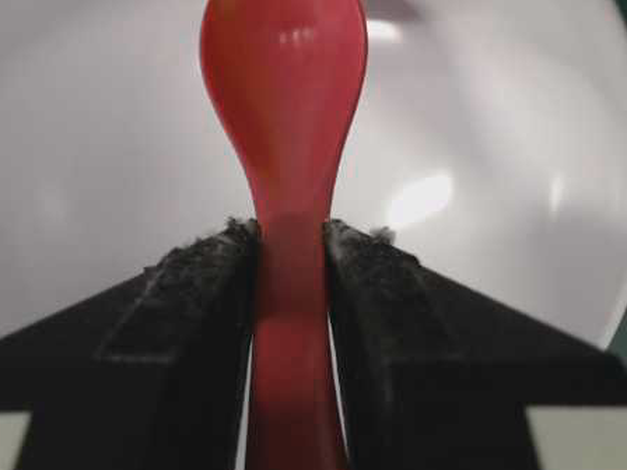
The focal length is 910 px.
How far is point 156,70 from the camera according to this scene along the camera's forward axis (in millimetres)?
249

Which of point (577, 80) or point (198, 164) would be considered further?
point (198, 164)

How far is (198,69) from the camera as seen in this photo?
250 millimetres

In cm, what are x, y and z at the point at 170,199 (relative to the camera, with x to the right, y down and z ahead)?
(-4.0, -1.0, 25.4)

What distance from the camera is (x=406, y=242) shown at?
0.248 meters

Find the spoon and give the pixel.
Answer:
[286, 74]

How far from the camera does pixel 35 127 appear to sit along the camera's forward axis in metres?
0.232

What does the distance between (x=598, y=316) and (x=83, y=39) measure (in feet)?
0.477

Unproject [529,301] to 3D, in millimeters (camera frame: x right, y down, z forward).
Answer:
(51, 16, 213)

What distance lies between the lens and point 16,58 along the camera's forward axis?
0.735 ft

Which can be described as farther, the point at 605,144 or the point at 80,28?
the point at 80,28

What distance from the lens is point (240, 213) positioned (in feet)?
0.838

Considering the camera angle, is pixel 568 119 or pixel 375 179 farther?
pixel 375 179

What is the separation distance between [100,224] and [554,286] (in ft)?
0.391

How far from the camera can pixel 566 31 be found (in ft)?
0.635

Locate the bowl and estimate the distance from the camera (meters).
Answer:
(522,116), 0.222 meters

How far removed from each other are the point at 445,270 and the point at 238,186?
62 millimetres

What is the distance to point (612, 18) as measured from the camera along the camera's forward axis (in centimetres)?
17.7

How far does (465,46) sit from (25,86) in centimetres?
11.2
